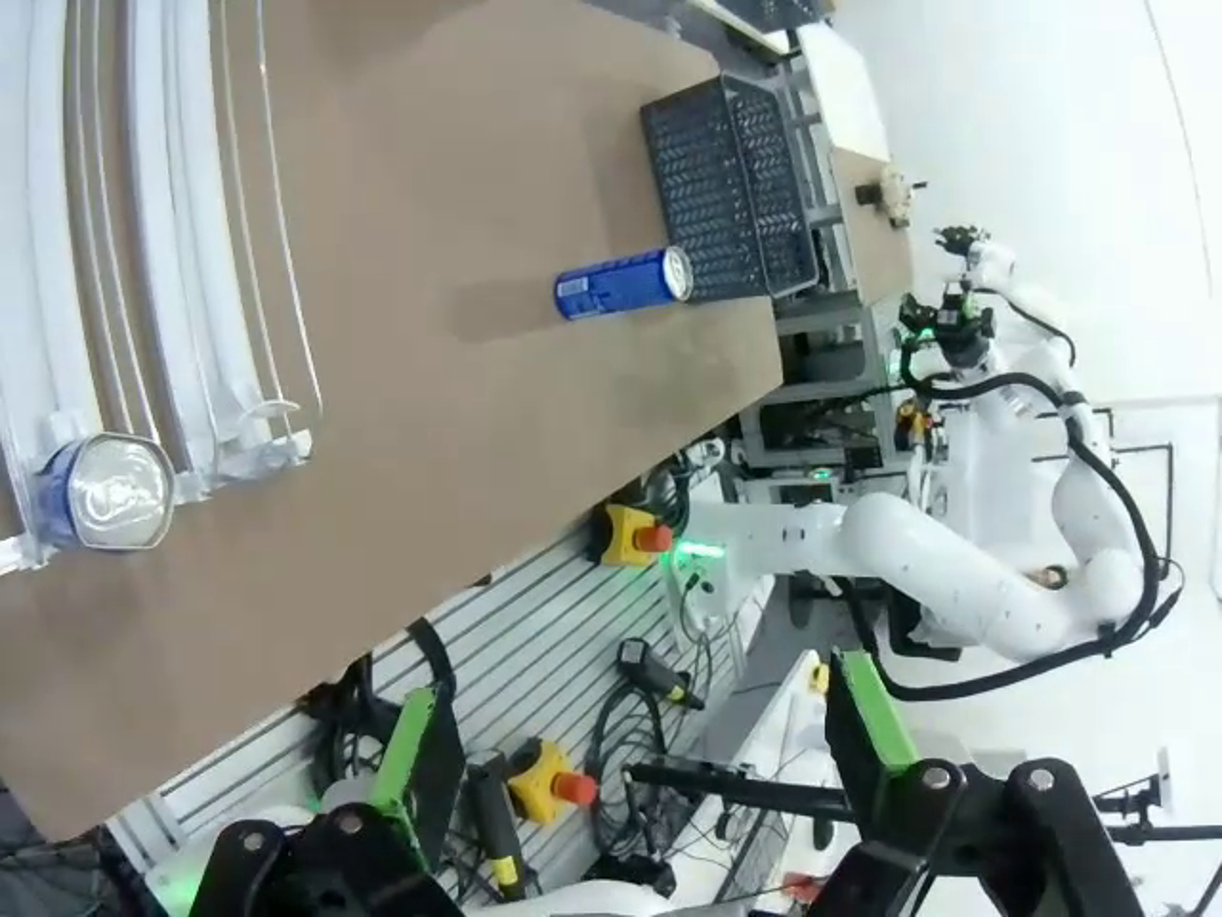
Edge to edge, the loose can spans five centimetres.
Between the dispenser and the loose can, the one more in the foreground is the dispenser.
